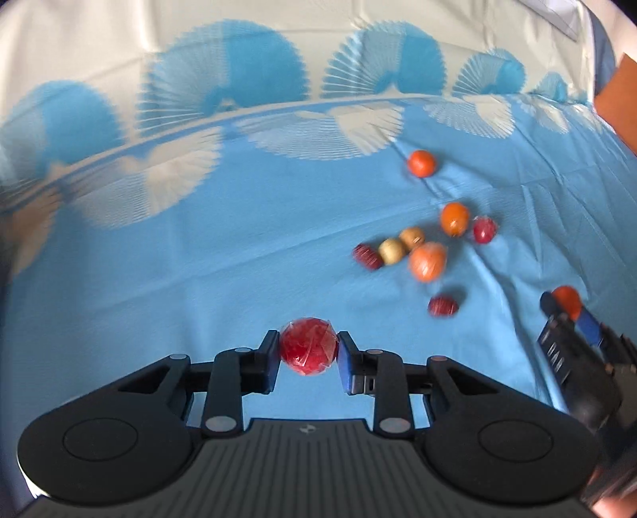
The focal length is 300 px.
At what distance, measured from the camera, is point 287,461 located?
49 mm

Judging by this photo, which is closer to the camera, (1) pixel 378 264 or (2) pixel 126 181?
(1) pixel 378 264

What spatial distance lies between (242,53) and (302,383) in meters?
0.427

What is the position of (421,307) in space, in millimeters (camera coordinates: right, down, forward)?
(106, 39, 266)

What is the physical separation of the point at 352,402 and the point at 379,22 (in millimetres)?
531

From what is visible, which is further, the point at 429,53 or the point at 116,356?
the point at 429,53

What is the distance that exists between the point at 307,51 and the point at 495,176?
340 mm

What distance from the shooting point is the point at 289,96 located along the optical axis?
1.360ft

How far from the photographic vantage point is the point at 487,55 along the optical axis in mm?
427

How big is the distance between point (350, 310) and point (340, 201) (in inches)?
5.26

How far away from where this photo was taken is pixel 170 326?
0.858 ft

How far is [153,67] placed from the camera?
0.301 m

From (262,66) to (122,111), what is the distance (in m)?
0.218

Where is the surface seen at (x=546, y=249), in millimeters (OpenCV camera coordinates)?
(306, -22, 294)

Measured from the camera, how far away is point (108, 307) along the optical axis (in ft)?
0.883

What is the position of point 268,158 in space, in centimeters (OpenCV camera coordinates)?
(-5.5, -14.3, 37.5)

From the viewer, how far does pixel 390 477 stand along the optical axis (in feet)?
0.144

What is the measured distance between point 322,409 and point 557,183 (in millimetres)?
511

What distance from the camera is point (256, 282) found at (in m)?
0.285

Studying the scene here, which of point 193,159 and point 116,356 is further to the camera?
point 193,159

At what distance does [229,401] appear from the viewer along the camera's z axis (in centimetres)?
6.9

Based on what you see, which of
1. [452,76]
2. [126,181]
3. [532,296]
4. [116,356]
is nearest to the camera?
[116,356]

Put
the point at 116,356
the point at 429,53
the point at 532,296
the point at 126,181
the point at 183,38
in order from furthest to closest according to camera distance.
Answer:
the point at 429,53 > the point at 126,181 > the point at 183,38 > the point at 532,296 > the point at 116,356
